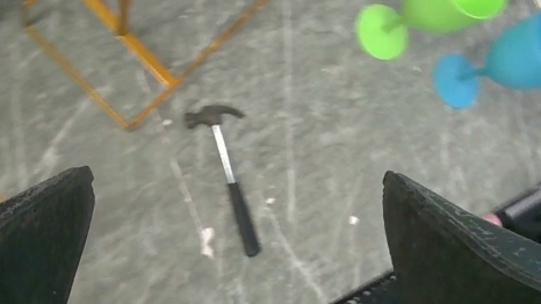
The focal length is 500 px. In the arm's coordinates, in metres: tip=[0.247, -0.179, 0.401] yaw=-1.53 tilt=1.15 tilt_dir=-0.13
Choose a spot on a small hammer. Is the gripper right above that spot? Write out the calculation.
Small hammer: pixel (208, 117)
Where the gripper would land: (117, 219)
Error right in the image ≈ 0.086 m
Error up in the image ≈ 0.110 m
Image right, in the arm's axes = (cos(yaw), sin(yaw)) = (cos(-1.53), sin(-1.53)) = (0.041, -0.999)
Image up, in the arm's axes = (-sin(yaw), cos(yaw)) = (0.999, 0.041)
Move = error right × image right + error up × image up = 0.086 × (0.041, -0.999) + 0.110 × (0.999, 0.041) = (0.113, -0.081) m
New position = tip + move = (0.247, -0.179) + (0.113, -0.081) = (0.360, -0.260) m
Length of the move = √(0.113² + (-0.081)²) = 0.139 m
Lined up (within 0.02 m)? 0.139 ≥ 0.02, so no
